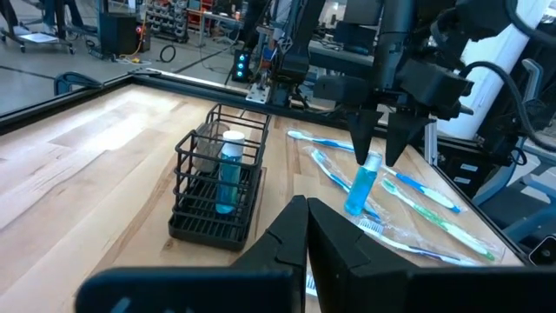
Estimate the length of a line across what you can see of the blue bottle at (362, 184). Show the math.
Real size ≈ 9.0 cm
Edge pixels: (351, 213), (375, 153)
Size in the image = √((375 - 351)² + (213 - 153)²) = 65 px
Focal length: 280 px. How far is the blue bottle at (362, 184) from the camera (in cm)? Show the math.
Distance = focal length · real size / size in the image = 280 · 9.0 / 65 = 38.8 cm
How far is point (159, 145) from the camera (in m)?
0.444
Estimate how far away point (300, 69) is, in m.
0.650
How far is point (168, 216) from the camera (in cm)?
30.9
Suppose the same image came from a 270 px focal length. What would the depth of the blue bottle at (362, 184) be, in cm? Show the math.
Distance = focal length · real size / size in the image = 270 · 9.0 / 65 = 37.4 cm
